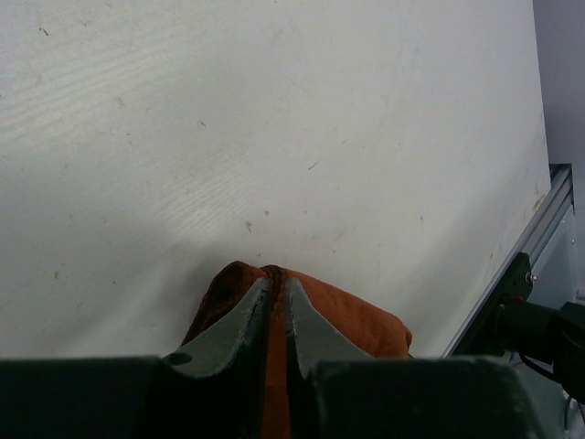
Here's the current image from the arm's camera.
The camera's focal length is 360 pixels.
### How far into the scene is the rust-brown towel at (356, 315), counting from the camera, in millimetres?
207 millimetres

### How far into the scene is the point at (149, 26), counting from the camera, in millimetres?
171 millimetres

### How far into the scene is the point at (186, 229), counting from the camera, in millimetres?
195 millimetres

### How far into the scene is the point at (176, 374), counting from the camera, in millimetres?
40 millimetres

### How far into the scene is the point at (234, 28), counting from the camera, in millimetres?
198 millimetres

